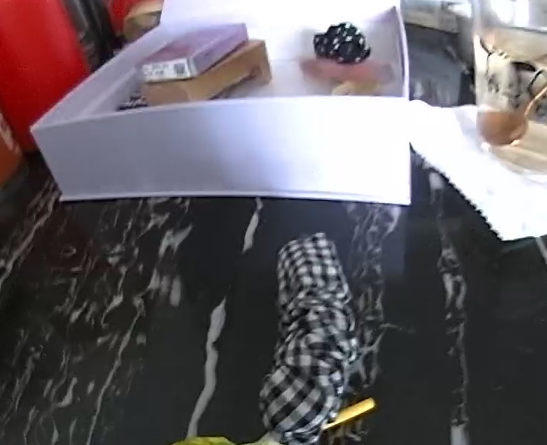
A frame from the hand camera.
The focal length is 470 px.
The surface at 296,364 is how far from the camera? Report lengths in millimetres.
Roughly 134 millimetres.
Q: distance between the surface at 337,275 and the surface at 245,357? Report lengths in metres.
My estimate is 0.049 metres.
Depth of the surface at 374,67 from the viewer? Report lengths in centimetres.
The surface at 374,67 sits about 28.3 centimetres away.
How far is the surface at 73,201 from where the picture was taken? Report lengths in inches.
It's roughly 11.7 inches from the lens.
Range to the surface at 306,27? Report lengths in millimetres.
Estimated at 407 millimetres.
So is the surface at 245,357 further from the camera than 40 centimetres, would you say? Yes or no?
No
